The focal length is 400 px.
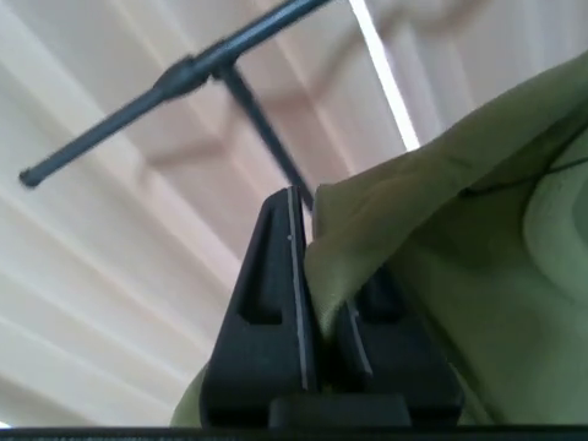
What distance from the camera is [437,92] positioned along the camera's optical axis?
636 mm

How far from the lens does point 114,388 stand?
1.176 metres

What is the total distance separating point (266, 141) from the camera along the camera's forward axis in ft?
1.559

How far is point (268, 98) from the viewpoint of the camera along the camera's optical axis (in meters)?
0.616

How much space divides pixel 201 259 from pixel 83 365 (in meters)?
0.500

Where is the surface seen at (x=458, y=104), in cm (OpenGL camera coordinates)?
(26.4, 18.7, -65.6)

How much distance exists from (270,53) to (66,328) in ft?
2.633

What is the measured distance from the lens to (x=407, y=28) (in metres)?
0.568

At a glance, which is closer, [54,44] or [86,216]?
[54,44]

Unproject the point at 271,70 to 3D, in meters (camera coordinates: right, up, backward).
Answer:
(-0.035, 0.225, -0.598)

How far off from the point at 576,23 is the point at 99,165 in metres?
0.773

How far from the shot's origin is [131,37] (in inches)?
21.66

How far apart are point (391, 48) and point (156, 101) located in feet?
1.135

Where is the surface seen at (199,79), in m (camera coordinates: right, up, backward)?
(-0.101, 0.150, -0.418)

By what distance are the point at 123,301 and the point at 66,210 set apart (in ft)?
0.935

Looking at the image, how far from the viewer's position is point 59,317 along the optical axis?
0.909 m

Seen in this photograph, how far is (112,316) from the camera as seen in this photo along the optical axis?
37.56 inches

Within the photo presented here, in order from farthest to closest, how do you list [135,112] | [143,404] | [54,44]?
1. [143,404]
2. [54,44]
3. [135,112]

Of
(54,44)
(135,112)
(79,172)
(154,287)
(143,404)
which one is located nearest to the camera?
(135,112)

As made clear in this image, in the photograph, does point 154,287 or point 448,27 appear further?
point 154,287

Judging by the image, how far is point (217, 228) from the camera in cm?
77.1

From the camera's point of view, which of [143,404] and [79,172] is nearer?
[79,172]

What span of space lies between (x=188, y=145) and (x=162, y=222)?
19.8 centimetres
